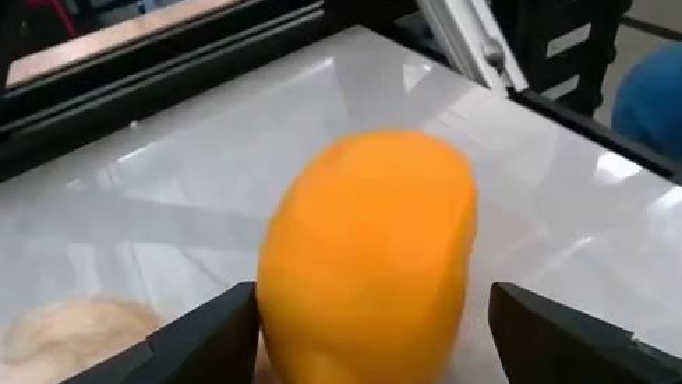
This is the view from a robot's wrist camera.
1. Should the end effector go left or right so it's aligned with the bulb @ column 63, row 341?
left
